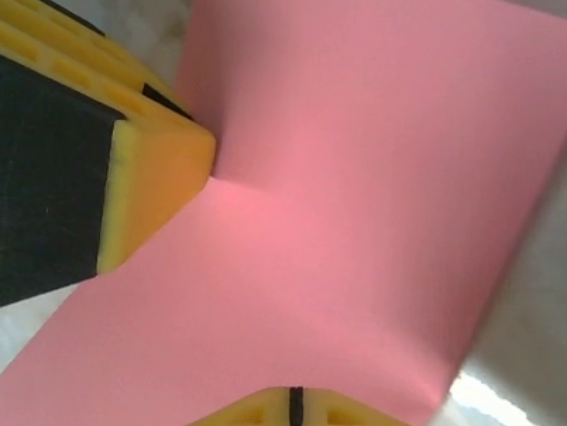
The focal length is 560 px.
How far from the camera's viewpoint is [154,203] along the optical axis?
0.12 metres

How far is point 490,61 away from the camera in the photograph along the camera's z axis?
98 millimetres

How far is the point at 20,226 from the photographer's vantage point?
0.11 meters

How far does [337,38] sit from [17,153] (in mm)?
67

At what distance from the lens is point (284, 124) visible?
0.424 feet

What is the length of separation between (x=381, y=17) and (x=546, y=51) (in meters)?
0.03

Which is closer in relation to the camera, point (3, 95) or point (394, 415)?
point (3, 95)

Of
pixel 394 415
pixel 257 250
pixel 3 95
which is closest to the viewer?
pixel 3 95

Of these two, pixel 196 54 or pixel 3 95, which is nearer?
pixel 3 95

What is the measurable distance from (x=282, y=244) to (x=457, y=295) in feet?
0.14

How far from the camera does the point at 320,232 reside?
126 millimetres

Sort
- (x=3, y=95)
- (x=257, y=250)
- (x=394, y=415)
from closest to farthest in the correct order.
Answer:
(x=3, y=95) < (x=394, y=415) < (x=257, y=250)

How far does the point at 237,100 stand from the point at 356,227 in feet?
0.15

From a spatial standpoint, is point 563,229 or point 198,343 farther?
point 198,343

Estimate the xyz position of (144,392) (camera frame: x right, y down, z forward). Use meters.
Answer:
(-0.043, 0.056, 0.174)

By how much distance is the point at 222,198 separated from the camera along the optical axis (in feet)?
0.47

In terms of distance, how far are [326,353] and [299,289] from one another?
0.052 feet

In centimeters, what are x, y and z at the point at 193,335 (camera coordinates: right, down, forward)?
(-2.5, 3.4, 15.7)

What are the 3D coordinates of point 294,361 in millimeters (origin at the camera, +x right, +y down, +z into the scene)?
(3, 36, 135)

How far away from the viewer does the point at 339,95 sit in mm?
119

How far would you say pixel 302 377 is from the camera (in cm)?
13.4

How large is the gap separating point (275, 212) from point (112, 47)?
62mm

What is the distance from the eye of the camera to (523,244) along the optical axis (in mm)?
98
